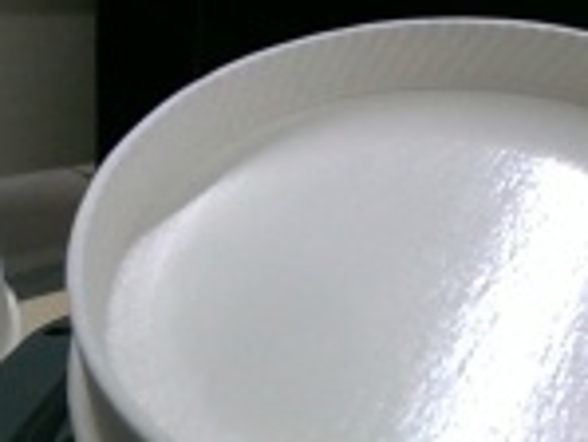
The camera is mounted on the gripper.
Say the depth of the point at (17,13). 5.5 feet
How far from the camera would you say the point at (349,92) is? 0.4 feet
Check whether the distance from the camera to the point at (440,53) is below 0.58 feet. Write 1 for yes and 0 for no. 1
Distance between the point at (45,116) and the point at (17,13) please 0.7 feet
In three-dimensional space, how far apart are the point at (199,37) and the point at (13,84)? 1.4 feet
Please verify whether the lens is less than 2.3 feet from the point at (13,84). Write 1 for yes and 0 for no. 0
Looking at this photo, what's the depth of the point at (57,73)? 5.8 feet
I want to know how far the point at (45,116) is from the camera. 5.9 feet
